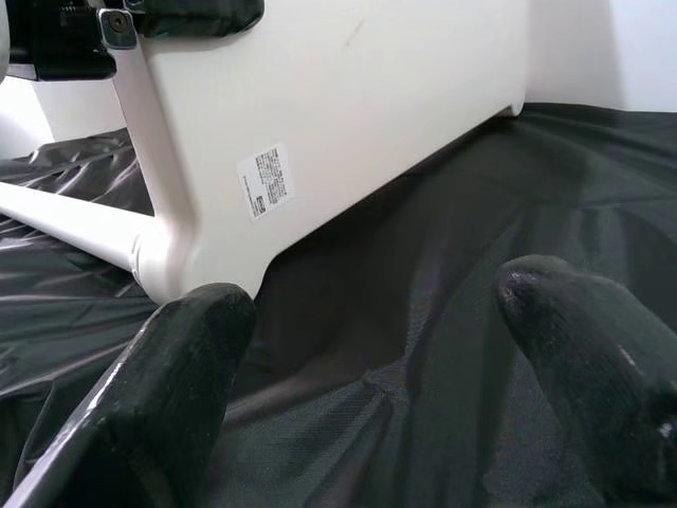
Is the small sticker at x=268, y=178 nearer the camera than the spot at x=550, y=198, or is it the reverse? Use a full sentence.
Weighing the small sticker at x=268, y=178 against the spot at x=550, y=198 for camera distance, the nearer is the small sticker at x=268, y=178.

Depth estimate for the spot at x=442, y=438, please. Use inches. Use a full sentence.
The z-distance from the camera to the spot at x=442, y=438 is 5.6 inches.

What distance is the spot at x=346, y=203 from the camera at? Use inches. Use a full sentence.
Measured from the camera, the spot at x=346, y=203 is 10.5 inches away.

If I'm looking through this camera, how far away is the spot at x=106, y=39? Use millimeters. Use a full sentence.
Seen from the camera, the spot at x=106, y=39 lies at a depth of 136 millimeters.

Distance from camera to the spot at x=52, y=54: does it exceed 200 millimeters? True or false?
false

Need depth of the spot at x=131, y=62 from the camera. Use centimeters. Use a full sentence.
Relative to the camera, the spot at x=131, y=62 sits at a depth of 15.7 centimeters.

